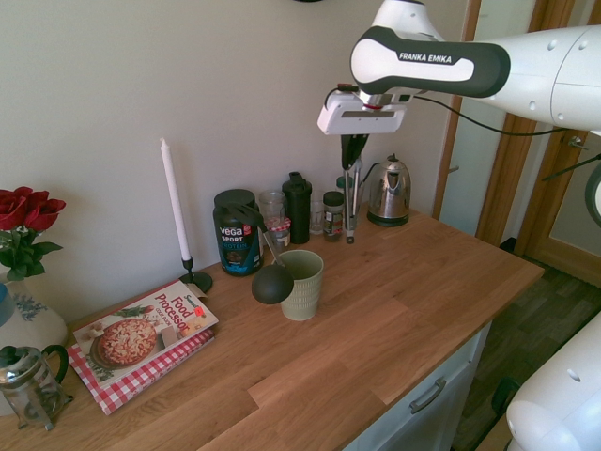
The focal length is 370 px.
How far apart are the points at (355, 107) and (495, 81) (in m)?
0.32
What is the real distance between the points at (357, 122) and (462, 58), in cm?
31.5
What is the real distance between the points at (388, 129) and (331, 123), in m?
0.15
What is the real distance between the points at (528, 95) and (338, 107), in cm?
35.2
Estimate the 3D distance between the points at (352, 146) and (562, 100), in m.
0.45
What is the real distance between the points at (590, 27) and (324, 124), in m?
0.44
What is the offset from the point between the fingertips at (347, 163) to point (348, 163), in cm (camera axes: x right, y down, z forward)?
0.0, 0.1, -1.8
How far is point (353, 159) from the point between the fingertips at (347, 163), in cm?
2.4
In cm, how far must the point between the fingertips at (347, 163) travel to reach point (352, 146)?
6.0
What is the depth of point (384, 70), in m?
0.56
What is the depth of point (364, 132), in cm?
81.3
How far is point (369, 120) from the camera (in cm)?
78.5
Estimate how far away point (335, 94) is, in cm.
72.1
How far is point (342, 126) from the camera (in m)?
0.76
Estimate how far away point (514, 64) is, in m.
0.44
